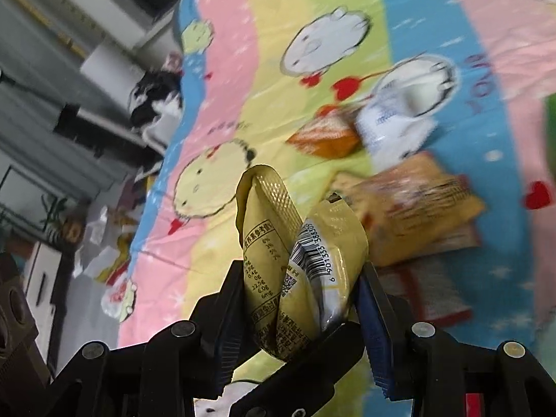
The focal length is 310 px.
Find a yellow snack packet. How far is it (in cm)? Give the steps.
Position in the image: (303, 269)
Endpoints: (243, 266), (367, 250)
Size in the image = √((367 - 243)² + (266 - 250)²) = 125 px
Real size ≈ 4.4 cm
Distance = focal length · real size / size in the image = 310 · 4.4 / 125 = 10.9 cm
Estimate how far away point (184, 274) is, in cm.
35.9
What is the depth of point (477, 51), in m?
0.291
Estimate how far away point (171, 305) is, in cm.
35.0
